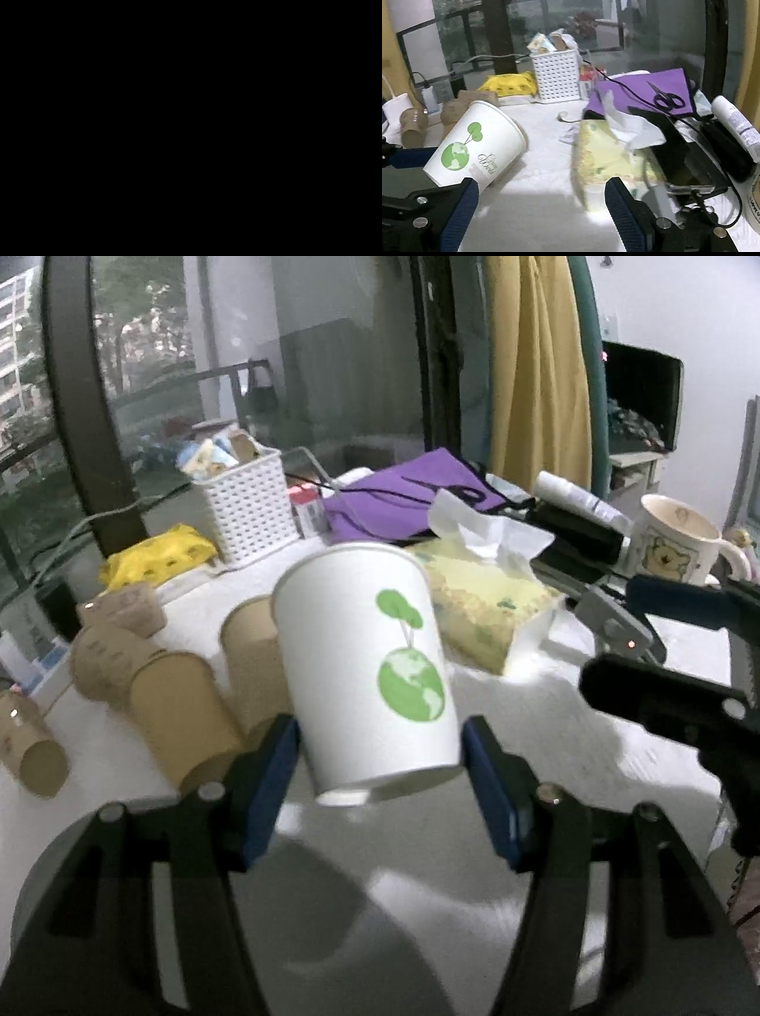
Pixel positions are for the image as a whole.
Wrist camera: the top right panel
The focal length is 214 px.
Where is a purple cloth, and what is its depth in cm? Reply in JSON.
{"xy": [640, 85], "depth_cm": 39.6}
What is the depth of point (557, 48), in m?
0.46
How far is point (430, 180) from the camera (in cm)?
30.3
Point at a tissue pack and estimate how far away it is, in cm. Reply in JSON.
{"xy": [602, 155], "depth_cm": 22.7}
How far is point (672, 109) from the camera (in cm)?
31.1
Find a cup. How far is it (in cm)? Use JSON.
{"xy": [477, 144], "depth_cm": 17.2}
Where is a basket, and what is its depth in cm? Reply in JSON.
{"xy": [556, 76], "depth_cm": 45.7}
